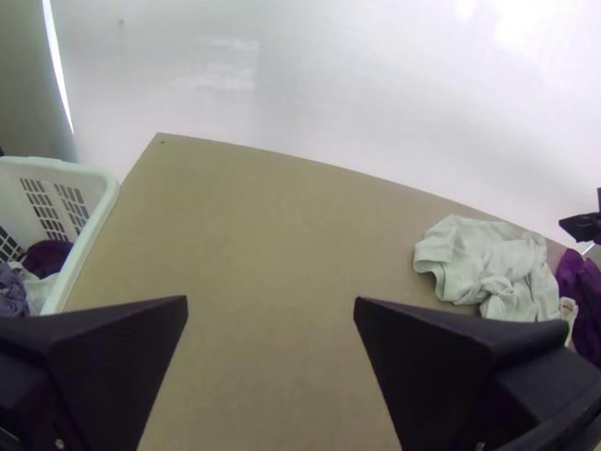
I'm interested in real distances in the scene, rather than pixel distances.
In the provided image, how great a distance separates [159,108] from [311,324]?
0.538 meters

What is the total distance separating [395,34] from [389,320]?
48.5 centimetres

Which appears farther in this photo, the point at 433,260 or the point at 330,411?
the point at 433,260

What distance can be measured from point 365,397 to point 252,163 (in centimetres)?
37.1

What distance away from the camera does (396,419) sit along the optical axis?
0.243ft

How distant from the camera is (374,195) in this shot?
18.37 inches

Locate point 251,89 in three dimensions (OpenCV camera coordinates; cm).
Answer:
(-8.8, -26.1, 50.4)

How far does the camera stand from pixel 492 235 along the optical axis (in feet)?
1.604

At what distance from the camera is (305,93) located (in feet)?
1.648

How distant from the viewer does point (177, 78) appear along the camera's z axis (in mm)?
484

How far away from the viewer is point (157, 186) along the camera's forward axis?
15.04 inches

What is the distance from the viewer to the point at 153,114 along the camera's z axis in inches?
21.68

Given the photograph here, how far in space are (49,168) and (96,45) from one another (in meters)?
0.295

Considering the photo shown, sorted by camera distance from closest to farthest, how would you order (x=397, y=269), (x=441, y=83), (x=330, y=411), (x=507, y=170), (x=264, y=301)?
(x=330, y=411) < (x=264, y=301) < (x=397, y=269) < (x=441, y=83) < (x=507, y=170)

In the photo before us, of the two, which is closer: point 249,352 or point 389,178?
point 249,352

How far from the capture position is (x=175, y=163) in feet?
1.370

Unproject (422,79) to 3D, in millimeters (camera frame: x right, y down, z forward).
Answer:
(231, -265, 447)

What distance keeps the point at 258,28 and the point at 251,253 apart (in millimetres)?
378

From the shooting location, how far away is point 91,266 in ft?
0.934

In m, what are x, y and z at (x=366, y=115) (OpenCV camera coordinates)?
(0.131, -0.212, 0.522)

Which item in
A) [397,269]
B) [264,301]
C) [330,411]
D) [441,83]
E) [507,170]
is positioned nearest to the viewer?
[330,411]

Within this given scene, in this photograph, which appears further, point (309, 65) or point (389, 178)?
point (389, 178)

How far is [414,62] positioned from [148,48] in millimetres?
499
